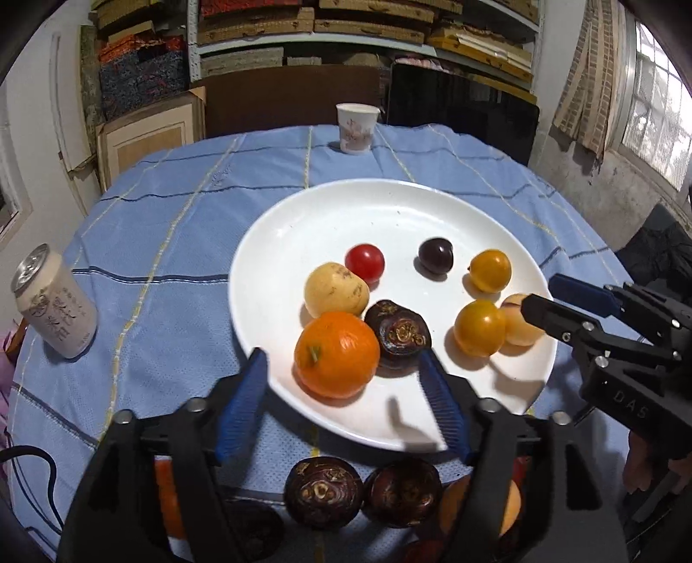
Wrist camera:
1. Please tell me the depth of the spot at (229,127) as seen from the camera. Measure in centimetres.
Around 100.3 cm
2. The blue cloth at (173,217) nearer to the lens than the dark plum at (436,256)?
Nope
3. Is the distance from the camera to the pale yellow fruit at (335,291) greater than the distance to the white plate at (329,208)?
Nope
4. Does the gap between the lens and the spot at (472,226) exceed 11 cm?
Yep
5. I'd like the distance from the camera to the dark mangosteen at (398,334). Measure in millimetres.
Around 154 mm
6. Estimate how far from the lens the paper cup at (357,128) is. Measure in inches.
Around 15.0 in
